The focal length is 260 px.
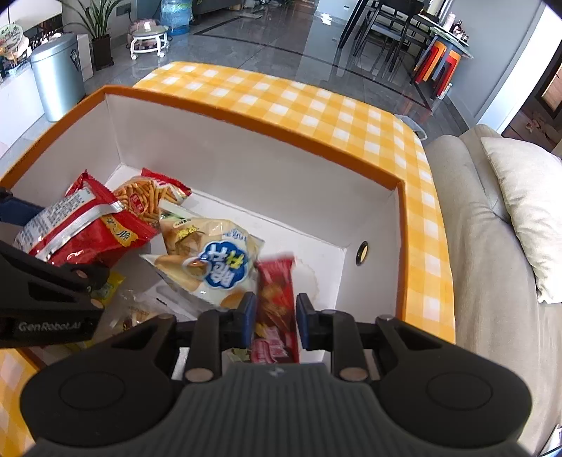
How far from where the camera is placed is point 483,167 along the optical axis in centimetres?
50.7

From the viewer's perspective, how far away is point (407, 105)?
1.67 meters

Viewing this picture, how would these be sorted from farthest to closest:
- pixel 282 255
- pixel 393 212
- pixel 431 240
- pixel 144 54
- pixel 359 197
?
1. pixel 144 54
2. pixel 431 240
3. pixel 282 255
4. pixel 359 197
5. pixel 393 212

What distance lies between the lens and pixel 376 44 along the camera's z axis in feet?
8.34

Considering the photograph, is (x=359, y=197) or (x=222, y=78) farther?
(x=222, y=78)

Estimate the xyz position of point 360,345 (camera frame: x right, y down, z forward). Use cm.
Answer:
(2.5, 3.2, 7.1)

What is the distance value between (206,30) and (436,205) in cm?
238.8

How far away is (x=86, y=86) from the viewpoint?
1.00 m

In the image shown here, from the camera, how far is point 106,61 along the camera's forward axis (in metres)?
1.11

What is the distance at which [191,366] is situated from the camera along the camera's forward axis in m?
0.06

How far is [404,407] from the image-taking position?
0.140 feet

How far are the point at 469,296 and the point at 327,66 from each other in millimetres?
1911

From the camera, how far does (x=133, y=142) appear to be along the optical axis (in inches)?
9.30

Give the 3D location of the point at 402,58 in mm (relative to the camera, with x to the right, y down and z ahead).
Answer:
(1634, -2350, 2591)

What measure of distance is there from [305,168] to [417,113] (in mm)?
1974

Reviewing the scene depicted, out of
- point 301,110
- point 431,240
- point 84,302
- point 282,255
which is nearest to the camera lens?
point 84,302

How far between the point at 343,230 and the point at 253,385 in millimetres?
216

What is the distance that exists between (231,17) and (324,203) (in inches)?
120.24

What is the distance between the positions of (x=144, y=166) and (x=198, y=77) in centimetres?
27.9

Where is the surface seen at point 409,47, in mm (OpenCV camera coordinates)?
(2006, -2875, 2855)

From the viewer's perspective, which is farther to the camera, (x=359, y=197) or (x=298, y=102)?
(x=298, y=102)

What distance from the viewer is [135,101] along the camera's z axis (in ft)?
0.63
